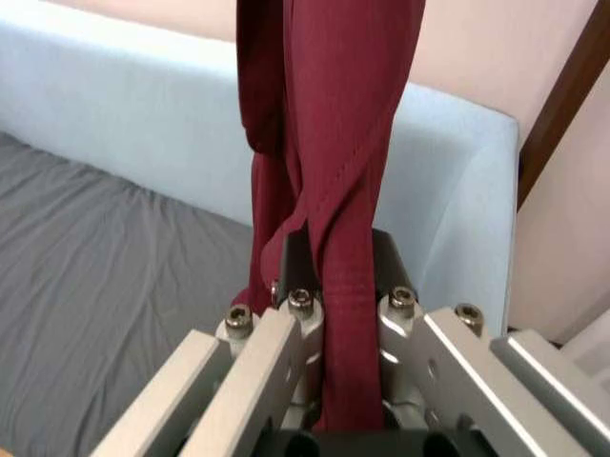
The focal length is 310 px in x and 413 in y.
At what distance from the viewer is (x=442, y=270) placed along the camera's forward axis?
2.300 feet

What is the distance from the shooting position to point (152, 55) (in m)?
0.80

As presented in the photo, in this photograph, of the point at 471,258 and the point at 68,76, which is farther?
the point at 68,76

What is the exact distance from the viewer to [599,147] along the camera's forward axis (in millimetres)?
698

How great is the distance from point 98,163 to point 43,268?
0.44 meters

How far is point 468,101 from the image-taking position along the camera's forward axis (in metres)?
0.68

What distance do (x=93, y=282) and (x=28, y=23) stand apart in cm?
58.3

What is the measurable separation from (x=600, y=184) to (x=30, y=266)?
4.628 feet

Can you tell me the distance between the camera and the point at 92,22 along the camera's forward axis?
2.799 feet

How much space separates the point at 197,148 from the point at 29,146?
64.5 centimetres

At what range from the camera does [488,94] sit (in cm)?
69.7

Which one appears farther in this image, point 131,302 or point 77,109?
point 77,109

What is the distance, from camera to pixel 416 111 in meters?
0.68

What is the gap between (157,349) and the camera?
24.70 inches

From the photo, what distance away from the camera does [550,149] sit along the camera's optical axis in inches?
23.65

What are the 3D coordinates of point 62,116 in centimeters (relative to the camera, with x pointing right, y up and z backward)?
(-78.3, 28.2, -99.7)

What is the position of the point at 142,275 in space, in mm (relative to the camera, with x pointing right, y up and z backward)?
(-377, -78, -726)

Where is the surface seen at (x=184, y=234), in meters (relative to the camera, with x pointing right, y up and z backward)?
(-0.310, -0.006, -0.812)

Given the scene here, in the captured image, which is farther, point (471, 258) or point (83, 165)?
point (83, 165)

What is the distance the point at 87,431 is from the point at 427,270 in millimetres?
782

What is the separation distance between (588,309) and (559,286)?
0.12 m
